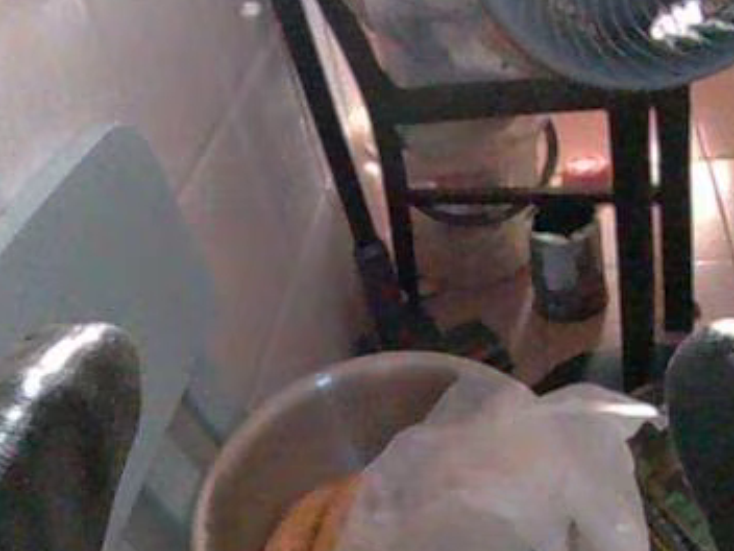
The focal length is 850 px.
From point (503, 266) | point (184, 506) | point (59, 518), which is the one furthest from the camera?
point (503, 266)

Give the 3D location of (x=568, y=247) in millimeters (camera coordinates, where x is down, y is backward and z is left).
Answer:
(-33, -1012, -237)

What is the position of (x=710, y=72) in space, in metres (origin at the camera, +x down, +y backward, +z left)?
(-0.124, -0.529, -0.210)

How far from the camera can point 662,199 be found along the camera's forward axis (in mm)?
919

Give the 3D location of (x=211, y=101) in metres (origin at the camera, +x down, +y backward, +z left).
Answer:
(-0.154, -0.757, 0.138)

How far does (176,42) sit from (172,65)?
21 millimetres

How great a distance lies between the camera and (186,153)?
2.357 feet

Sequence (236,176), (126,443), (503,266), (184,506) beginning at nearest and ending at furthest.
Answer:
(126,443) → (184,506) → (236,176) → (503,266)

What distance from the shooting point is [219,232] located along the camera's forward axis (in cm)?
76.0

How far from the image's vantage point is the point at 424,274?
1.117m

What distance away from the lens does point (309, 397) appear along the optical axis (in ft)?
2.154

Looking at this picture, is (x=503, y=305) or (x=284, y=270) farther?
(x=503, y=305)

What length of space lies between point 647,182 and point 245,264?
370 mm

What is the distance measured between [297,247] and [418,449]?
35.6 cm

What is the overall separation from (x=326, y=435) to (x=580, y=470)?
23.1 cm

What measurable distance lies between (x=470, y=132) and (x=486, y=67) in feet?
0.411

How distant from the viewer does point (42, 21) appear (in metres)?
0.548

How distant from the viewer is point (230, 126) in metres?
0.785

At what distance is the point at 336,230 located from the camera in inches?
39.02

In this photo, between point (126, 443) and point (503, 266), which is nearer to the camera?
point (126, 443)

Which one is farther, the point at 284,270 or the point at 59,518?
the point at 284,270

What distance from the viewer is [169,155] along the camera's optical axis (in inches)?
27.26

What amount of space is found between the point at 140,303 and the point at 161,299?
27mm
